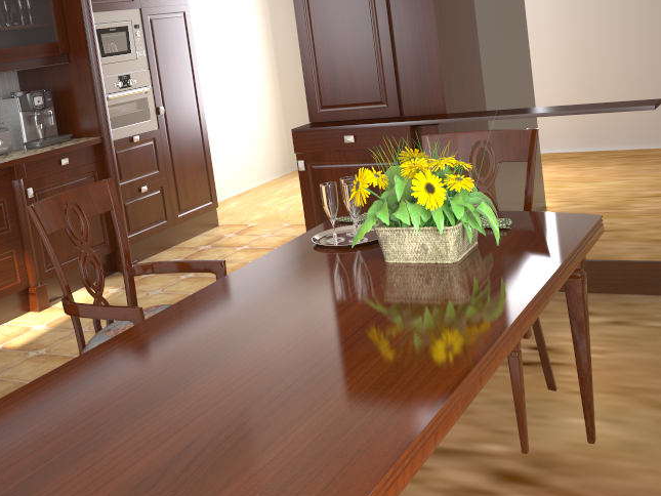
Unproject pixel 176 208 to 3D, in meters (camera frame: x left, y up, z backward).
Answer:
(0.99, 0.25, -5.81)

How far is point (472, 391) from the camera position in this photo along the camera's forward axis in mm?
1418

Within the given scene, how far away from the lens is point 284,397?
4.62 feet

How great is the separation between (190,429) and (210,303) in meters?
0.60

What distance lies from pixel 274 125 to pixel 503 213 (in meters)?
5.72

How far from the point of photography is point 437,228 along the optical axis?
1955mm

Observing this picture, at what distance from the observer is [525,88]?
5332 mm

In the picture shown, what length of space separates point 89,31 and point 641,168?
3849 mm

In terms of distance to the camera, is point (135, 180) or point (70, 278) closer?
point (70, 278)

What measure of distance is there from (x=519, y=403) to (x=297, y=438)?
115 centimetres

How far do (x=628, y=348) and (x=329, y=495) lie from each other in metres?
2.52

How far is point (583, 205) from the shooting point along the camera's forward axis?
5.56 meters

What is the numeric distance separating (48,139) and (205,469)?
162 inches

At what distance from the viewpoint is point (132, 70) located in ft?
17.8

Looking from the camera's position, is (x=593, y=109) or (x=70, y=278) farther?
(x=70, y=278)

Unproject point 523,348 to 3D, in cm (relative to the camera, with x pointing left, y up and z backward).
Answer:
(-72, -37, -352)

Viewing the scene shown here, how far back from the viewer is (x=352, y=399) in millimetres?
1373

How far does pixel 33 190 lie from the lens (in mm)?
4748

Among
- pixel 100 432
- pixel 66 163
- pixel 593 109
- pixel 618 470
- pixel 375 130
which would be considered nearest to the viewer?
pixel 100 432

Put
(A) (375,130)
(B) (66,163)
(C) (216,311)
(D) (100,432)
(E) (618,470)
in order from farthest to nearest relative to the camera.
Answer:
(B) (66,163), (A) (375,130), (E) (618,470), (C) (216,311), (D) (100,432)

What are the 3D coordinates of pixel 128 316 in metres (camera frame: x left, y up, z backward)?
(0.49, -0.16, -2.21)

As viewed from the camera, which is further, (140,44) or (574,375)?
(140,44)

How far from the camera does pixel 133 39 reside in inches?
213
